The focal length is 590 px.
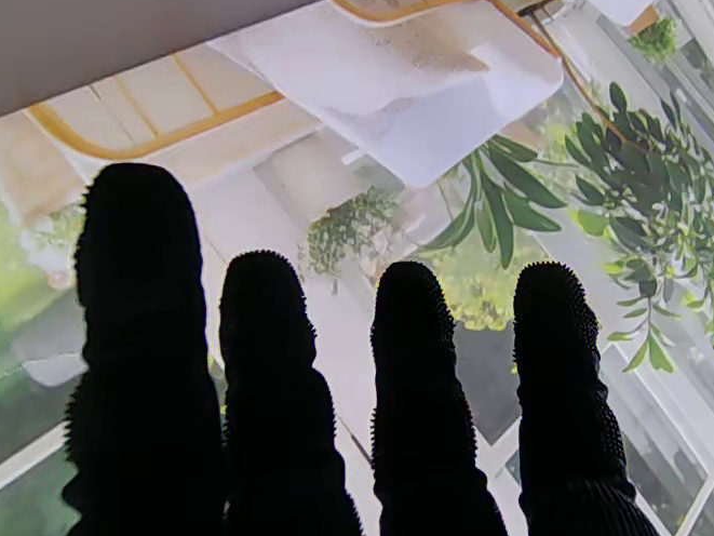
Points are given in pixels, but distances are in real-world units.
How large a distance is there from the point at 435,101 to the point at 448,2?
149mm

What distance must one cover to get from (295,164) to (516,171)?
0.233 metres

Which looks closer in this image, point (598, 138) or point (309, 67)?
point (309, 67)

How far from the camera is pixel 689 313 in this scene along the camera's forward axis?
0.625 metres

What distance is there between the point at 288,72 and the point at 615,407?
1.432 feet

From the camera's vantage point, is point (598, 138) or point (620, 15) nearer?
point (598, 138)

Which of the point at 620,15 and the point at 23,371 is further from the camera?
the point at 620,15

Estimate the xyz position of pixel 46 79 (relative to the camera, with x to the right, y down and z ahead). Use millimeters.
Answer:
(-219, -135, 433)

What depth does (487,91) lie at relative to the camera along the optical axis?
2.064 feet

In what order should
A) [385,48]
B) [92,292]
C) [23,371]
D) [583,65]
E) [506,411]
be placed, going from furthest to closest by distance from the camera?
[583,65] → [385,48] → [506,411] → [23,371] → [92,292]

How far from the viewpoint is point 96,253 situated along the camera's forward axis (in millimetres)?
92

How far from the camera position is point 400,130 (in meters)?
0.565

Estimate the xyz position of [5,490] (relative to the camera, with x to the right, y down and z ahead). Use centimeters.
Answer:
(-22.2, 14.1, 40.0)

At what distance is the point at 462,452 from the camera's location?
4.75 inches

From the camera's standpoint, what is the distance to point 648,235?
642 millimetres

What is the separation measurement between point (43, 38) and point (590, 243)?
0.505 m

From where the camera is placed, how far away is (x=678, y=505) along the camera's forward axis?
1.757 feet

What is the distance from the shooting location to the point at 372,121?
0.559m

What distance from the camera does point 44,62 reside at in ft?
1.334

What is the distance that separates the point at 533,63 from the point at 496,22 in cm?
6.5

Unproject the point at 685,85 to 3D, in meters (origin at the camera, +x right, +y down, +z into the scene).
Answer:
(0.478, -0.265, 0.812)

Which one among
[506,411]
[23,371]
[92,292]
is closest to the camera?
[92,292]

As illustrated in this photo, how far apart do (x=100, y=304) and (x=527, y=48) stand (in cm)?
69.5
